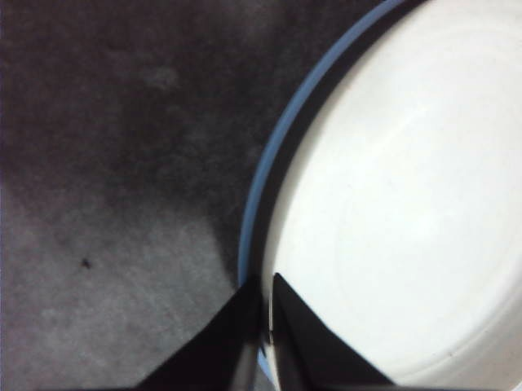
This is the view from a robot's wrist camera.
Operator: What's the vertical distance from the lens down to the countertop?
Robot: 13 cm.
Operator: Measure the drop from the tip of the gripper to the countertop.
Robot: 3 cm.
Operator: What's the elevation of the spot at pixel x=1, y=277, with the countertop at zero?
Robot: 0 cm.
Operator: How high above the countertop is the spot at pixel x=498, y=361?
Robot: 3 cm.
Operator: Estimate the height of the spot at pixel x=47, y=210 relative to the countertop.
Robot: 0 cm.
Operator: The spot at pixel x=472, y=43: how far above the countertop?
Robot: 2 cm.
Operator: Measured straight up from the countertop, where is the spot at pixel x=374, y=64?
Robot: 2 cm.
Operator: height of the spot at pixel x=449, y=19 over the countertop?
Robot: 2 cm.
